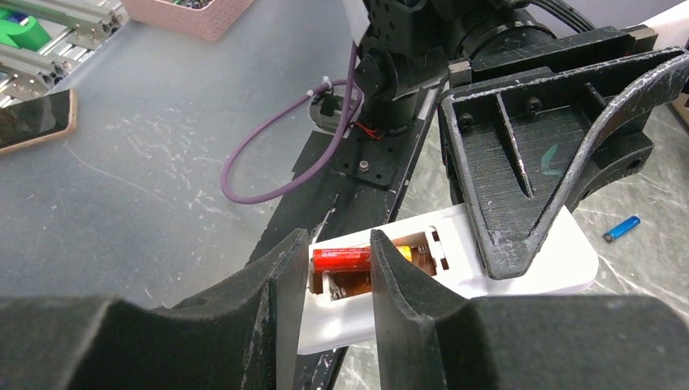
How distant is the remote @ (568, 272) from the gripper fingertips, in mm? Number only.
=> 89
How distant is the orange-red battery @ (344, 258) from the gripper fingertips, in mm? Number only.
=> 10
